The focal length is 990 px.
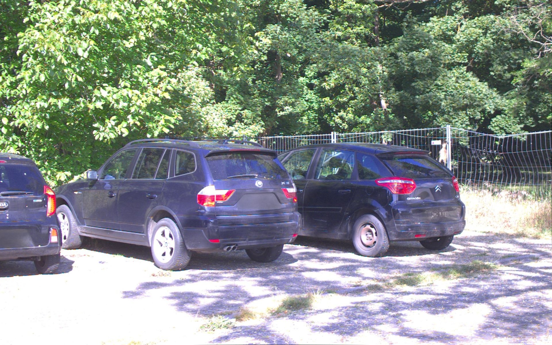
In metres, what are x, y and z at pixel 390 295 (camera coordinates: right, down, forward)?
(1.32, 1.42, 11.16)

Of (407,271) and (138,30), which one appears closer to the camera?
(407,271)

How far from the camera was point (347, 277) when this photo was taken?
41.0ft

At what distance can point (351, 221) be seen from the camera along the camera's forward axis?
14669 millimetres

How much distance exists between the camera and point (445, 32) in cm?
3907

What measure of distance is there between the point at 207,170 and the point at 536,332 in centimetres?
510

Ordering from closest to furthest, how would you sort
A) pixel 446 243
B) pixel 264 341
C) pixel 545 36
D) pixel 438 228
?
pixel 264 341 → pixel 438 228 → pixel 446 243 → pixel 545 36

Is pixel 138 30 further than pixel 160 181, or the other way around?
pixel 138 30

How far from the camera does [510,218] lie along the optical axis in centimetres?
1958

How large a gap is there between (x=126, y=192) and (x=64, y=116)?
729 cm

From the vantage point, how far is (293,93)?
125ft

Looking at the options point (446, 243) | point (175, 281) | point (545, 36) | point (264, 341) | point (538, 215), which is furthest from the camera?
point (545, 36)

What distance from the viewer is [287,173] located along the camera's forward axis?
42.2ft

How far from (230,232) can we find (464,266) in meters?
3.57

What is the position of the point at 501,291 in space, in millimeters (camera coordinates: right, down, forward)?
(2582, 1381, 11172)

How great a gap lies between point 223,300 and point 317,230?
479cm

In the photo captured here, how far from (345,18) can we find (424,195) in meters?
26.0

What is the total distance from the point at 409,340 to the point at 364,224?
6.39 m

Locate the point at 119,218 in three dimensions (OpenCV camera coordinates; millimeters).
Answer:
(-2130, 682, 13562)

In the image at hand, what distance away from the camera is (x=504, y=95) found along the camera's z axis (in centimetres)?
3718

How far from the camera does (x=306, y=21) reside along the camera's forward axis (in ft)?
127

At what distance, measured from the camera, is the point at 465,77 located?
3811 centimetres

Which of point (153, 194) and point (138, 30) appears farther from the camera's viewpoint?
point (138, 30)
